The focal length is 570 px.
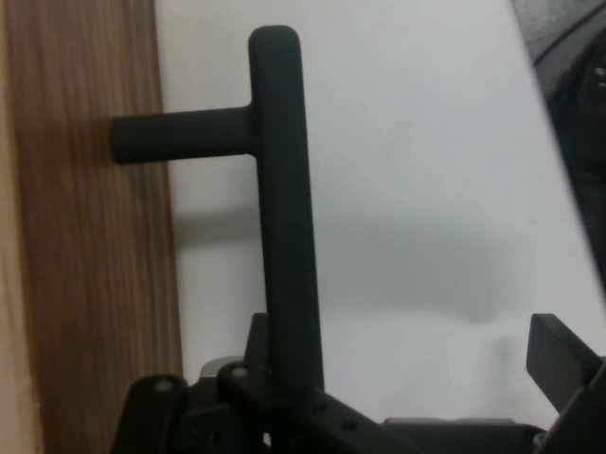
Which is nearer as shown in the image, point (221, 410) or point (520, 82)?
point (221, 410)

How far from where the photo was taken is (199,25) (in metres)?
0.233

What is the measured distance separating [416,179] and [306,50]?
0.067 m

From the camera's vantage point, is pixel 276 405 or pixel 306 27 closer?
pixel 276 405

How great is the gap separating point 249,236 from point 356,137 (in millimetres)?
59

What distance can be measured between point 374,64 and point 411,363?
120 millimetres

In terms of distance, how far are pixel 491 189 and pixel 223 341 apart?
12.4cm

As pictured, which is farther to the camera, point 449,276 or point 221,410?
point 449,276

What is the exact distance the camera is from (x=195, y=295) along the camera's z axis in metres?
0.239

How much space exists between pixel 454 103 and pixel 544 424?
0.426 feet

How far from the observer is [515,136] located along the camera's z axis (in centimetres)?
22.1

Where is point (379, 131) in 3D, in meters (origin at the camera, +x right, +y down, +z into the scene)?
(0.030, -0.037, 0.227)

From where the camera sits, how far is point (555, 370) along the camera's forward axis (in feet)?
0.504

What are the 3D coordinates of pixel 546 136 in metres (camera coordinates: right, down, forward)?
(0.093, -0.034, 0.220)

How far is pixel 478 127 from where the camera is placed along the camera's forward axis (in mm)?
223

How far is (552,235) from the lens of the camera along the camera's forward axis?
0.727 feet

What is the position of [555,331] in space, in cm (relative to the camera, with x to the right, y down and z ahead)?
(6.7, 2.8, 15.4)

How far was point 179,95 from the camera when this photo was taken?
0.235 meters

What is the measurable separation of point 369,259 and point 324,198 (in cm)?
3.1

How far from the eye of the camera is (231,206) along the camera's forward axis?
235 mm

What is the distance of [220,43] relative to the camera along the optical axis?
232mm
